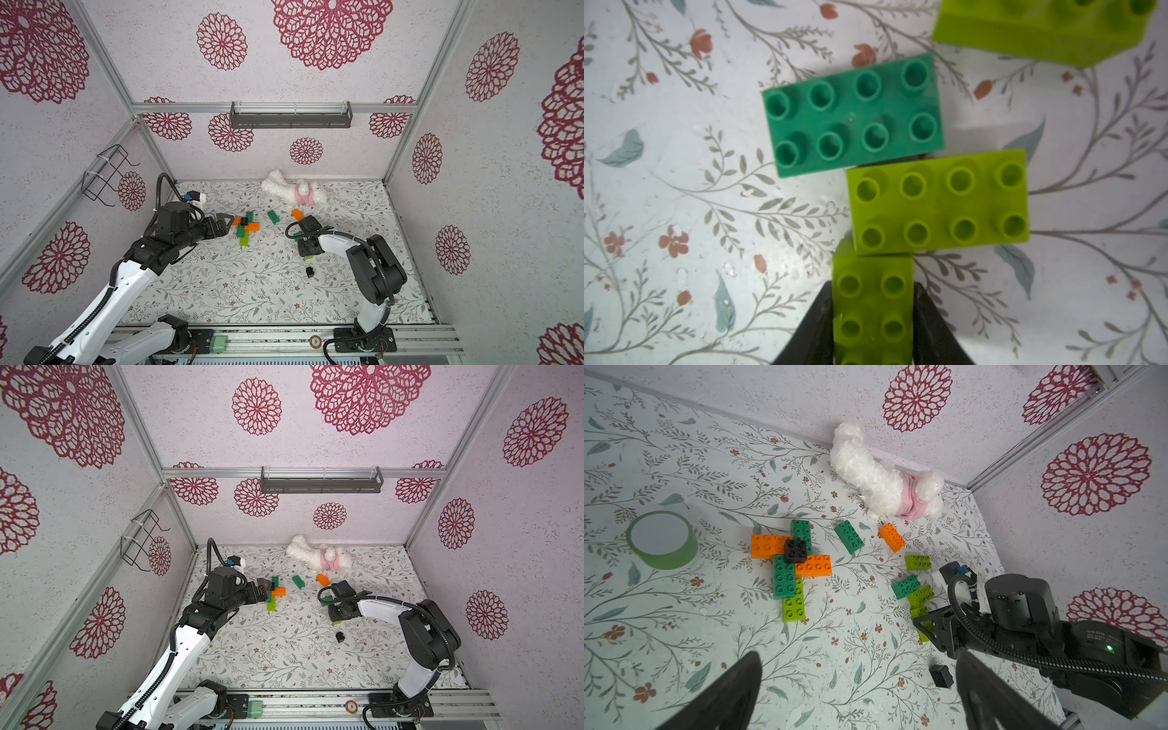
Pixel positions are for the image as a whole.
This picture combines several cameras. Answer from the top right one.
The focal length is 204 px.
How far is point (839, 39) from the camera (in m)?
0.091
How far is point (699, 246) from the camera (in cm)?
10.6
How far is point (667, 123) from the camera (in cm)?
10.2
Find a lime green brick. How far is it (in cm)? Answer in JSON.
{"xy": [871, 319], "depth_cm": 7.7}
